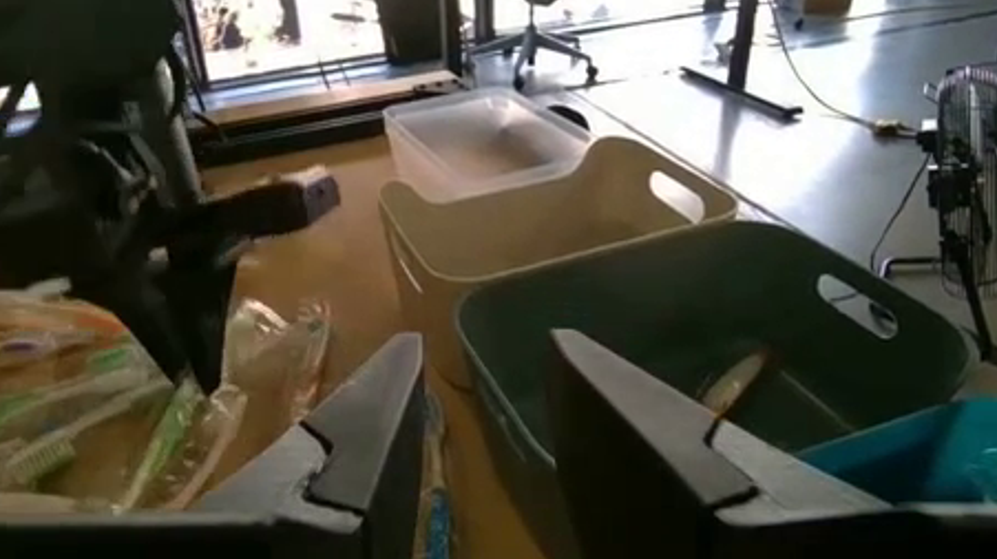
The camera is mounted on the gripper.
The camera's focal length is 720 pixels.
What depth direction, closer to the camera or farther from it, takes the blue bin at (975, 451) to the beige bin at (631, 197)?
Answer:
farther
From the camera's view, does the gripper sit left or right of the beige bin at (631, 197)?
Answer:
left
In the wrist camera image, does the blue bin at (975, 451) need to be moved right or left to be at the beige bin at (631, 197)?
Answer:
left
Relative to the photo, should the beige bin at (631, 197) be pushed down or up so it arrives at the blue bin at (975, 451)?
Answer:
down
